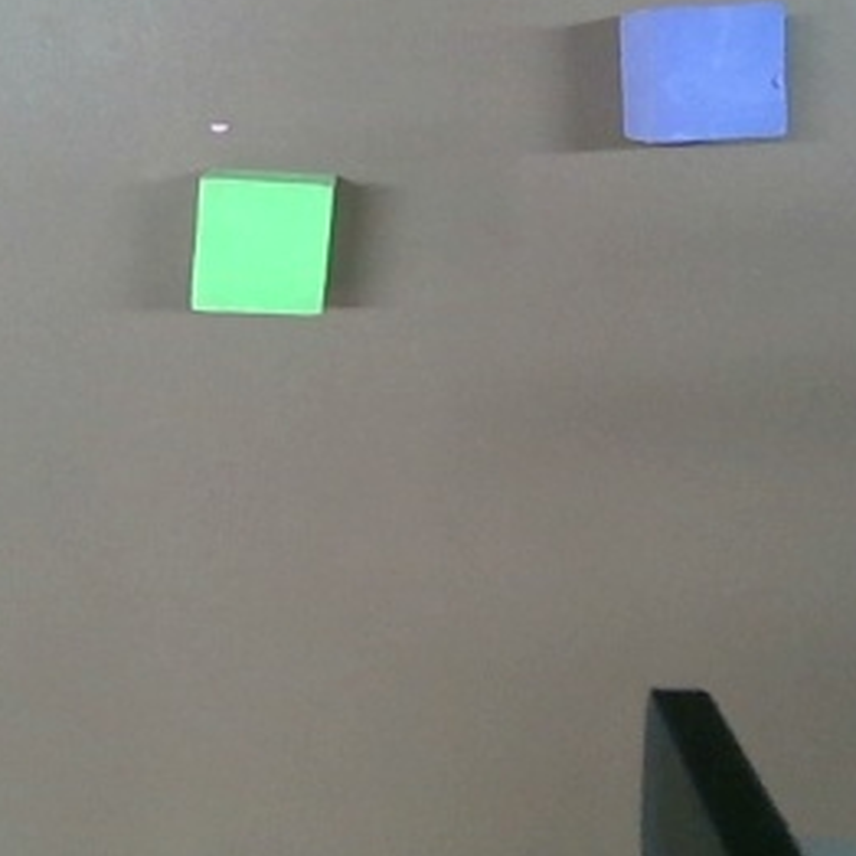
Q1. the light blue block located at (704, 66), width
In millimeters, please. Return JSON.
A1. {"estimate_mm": 71}

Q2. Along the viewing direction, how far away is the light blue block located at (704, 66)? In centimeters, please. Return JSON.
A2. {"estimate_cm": 55.5}

